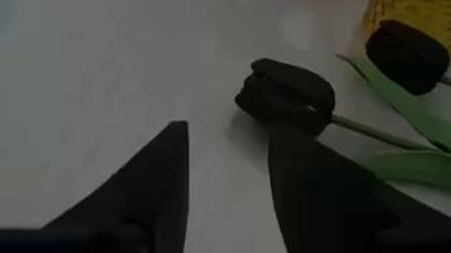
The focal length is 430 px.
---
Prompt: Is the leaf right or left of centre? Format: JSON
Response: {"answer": "right"}

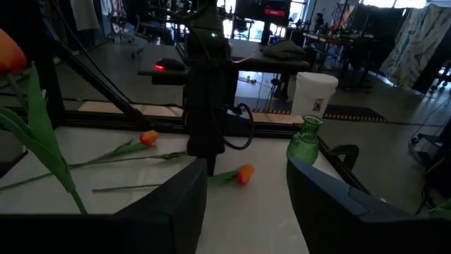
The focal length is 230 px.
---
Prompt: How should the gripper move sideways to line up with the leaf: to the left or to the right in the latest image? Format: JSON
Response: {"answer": "left"}

